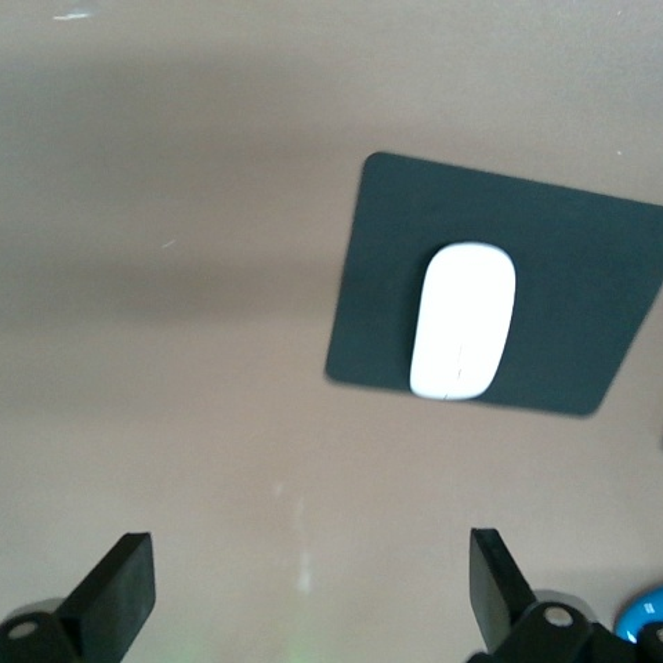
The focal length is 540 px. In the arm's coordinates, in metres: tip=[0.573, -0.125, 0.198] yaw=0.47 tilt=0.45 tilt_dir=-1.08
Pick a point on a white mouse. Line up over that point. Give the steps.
White mouse: at (468, 296)
Where the gripper would land: (327, 269)
Error right in the picture: about 0.087 m
Error up in the picture: about -0.010 m
Picture right, in the arm's axes = (cos(yaw), sin(yaw)) = (cos(0.47), sin(0.47)) = (0.892, 0.453)
Picture up, in the arm's axes = (-sin(yaw), cos(yaw)) = (-0.453, 0.892)
Move = error right * picture right + error up * picture up = 0.087 * (0.892, 0.453) + (-0.010) * (-0.453, 0.892) = (0.082, 0.030) m
Target = tip + move = (0.573, -0.125) + (0.082, 0.030) = (0.655, -0.095) m
Length of the move = sqrt(0.082^2 + 0.030^2) = 0.087 m
Lined up before the move (within 0.02 m)? 0.087 >= 0.02, so no
